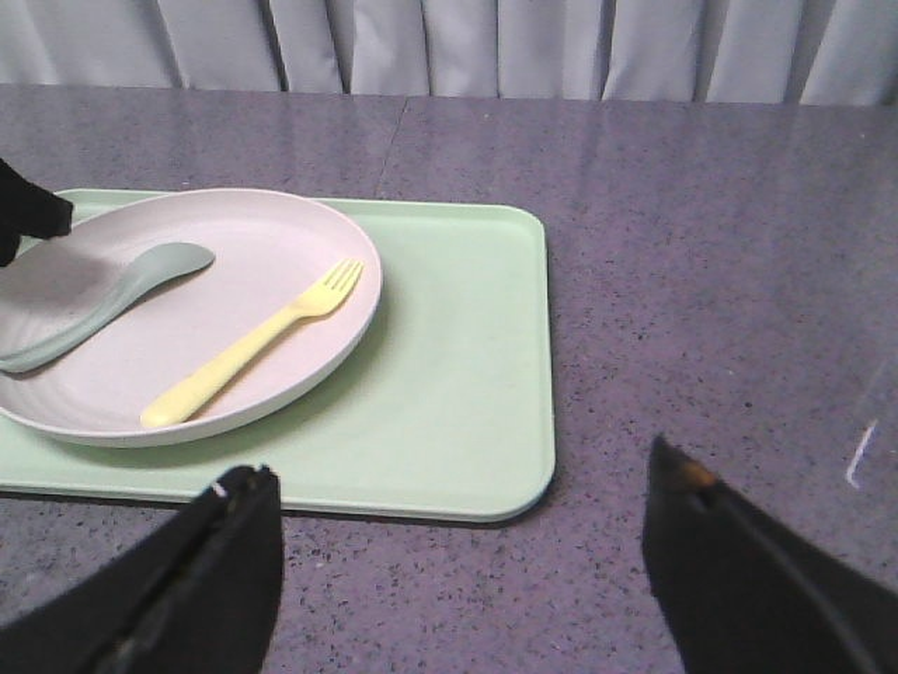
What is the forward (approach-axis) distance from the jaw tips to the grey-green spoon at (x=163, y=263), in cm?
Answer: 32.6 cm.
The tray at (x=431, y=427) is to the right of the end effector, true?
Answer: No.
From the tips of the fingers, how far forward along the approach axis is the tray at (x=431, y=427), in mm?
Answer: 212 mm.
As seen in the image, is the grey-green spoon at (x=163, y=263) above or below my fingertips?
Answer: Above.
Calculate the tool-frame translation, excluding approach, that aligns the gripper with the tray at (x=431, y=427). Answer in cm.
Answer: Left by 1.1 cm, down by 10.3 cm.
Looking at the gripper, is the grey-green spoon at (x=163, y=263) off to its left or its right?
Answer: Left.
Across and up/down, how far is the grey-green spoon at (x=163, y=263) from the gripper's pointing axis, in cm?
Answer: Left by 18.4 cm, down by 4.9 cm.
